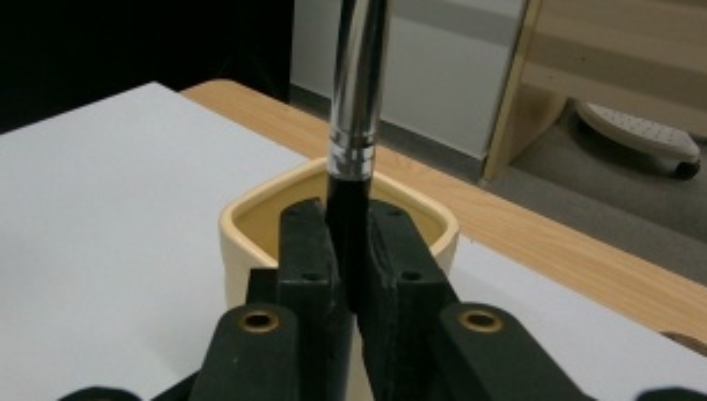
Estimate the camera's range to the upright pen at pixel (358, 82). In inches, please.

3 inches

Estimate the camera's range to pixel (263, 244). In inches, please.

9 inches

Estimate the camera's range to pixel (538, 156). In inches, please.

68 inches

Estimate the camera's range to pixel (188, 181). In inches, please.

16 inches

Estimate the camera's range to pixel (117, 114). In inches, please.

19 inches

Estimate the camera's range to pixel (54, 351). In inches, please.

11 inches

